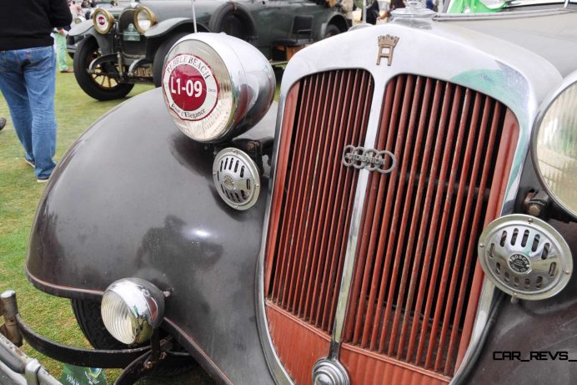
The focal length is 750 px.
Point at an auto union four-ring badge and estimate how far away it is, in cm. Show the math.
Pixel: (368, 159)
Endpoints: (343, 154), (396, 164)
Size in pixels = sqrt((396 - 343)^2 + (164 - 154)^2) = 54 px
Real size: about 11.8 cm
Distance = focal length * real size / size in pixels = 750 * 11.8 / 54 = 163.9 cm
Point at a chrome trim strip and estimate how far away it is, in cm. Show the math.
Pixel: (357, 222)
Endpoints: (332, 357), (379, 79)
Size in pixels = sqrt((379 - 332)^2 + (357 - 79)^2) = 282 px
Real size: about 63.6 cm
Distance = focal length * real size / size in pixels = 750 * 63.6 / 282 = 169.1 cm
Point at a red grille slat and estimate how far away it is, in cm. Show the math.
Pixel: (426, 221)
Endpoints: (401, 359), (451, 83)
Size in pixels = sqrt((451 - 401)^2 + (359 - 83)^2) = 280 px
Real size: about 60.8 cm
Distance = focal length * real size / size in pixels = 750 * 60.8 / 280 = 162.9 cm
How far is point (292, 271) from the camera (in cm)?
185.0
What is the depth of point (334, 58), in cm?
174.7
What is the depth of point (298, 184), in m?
1.842
